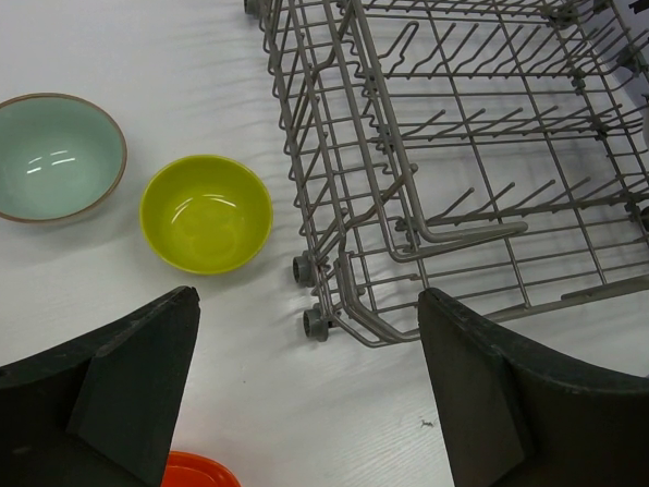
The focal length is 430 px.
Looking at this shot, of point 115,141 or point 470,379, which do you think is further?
point 115,141

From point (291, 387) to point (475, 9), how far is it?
1.817 ft

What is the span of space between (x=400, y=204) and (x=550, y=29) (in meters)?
0.381

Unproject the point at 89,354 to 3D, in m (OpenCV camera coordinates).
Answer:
(-0.047, 0.022, 0.085)

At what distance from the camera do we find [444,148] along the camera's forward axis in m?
0.502

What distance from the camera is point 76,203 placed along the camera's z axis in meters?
0.381

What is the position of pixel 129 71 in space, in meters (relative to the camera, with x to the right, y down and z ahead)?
(-0.210, -0.185, 0.457)

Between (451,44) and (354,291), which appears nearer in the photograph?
(354,291)

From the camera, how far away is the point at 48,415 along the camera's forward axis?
0.227 feet

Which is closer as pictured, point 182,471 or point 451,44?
point 182,471

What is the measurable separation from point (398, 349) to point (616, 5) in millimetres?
572

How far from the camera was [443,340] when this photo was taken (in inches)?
4.75

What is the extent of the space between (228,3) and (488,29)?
345mm

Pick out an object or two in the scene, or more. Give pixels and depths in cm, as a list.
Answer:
- orange-red bowl [198,484]: 33.8 cm
- lime-yellow bowl [207,212]: 41.3 cm
- pale teal bowl [46,157]: 37.9 cm

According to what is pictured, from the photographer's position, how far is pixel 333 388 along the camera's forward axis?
1.291ft

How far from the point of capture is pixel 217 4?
0.516 metres

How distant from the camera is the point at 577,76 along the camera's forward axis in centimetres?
56.8

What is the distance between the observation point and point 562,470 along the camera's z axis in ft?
0.212
